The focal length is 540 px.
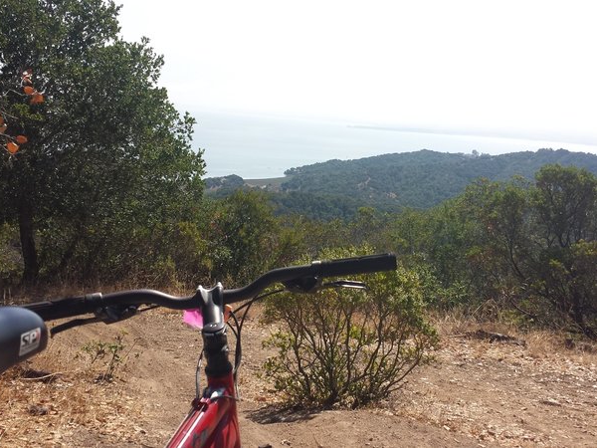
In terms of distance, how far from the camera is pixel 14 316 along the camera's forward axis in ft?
3.71

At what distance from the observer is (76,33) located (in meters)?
8.96

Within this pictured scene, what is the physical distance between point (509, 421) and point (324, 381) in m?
1.86

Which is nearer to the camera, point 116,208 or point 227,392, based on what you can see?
point 227,392

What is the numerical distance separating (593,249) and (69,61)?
9.79m

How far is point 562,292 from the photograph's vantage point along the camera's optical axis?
11.1m

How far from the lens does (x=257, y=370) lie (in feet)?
20.4

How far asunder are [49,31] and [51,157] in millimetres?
1911

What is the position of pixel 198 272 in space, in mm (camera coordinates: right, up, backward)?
(-2041, -989, -11188)

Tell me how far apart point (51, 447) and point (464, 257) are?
13.2 metres

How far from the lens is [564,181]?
39.1ft

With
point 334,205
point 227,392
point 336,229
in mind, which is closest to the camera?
point 227,392

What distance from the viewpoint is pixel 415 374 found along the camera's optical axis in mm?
6424

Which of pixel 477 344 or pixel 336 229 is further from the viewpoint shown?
pixel 336 229

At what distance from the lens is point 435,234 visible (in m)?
18.4

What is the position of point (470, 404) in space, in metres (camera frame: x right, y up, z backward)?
(1.76, -1.85, -5.48)

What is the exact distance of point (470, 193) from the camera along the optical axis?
48.9 ft

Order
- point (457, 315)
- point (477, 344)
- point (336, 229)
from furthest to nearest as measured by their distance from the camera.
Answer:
point (336, 229) → point (457, 315) → point (477, 344)

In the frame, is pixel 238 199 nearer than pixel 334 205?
Yes

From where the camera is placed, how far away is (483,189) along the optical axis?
46.3ft

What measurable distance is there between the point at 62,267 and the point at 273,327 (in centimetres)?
420

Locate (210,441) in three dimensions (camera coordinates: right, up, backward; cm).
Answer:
(-25, -63, -157)

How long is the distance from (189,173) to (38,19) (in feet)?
11.3
